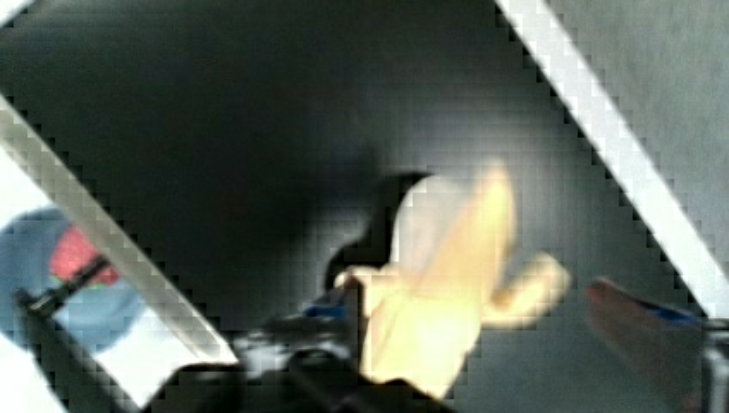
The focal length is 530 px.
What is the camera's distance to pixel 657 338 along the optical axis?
0.14 metres

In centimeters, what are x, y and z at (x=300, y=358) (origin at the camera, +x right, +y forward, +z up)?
(-1.4, 10.4, -3.1)

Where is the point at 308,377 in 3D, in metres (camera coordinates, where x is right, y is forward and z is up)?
(-0.012, 0.098, -0.033)

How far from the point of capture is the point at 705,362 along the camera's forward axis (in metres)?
0.12

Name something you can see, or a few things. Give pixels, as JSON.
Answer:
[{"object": "banana", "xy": [456, 276]}]

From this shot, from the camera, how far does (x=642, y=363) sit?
140 mm

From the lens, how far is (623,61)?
1.311 ft

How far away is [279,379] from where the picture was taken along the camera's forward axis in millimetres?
103

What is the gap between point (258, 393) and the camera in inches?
4.04

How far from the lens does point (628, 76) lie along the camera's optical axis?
40.0 cm

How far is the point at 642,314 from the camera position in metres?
0.14
